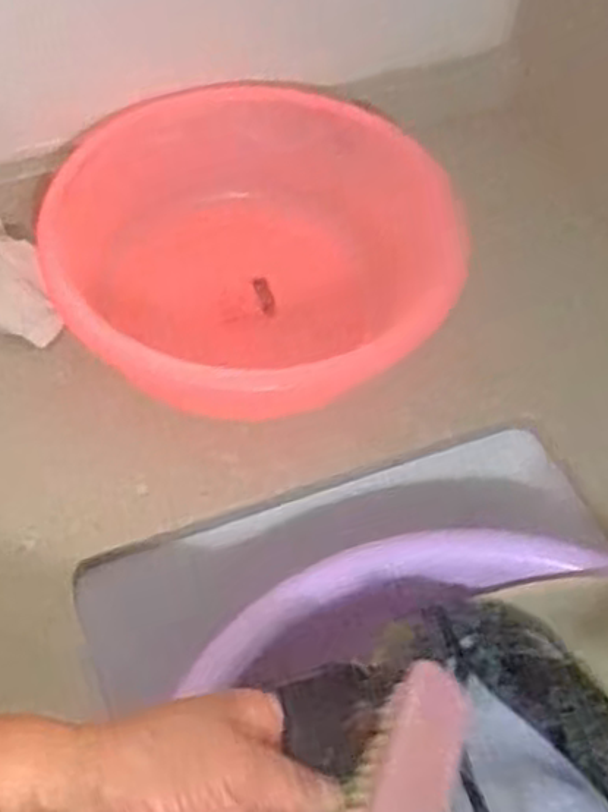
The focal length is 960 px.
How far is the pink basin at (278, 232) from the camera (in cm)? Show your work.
Opposite edges: (35, 250), (469, 250)
Physical span ≈ 27.1 cm
Span in pixels = 469 − 35 = 434 px
Depth = focal length × physical span ÷ span in pixels = 960 × 27.1 ÷ 434 = 59.9 cm
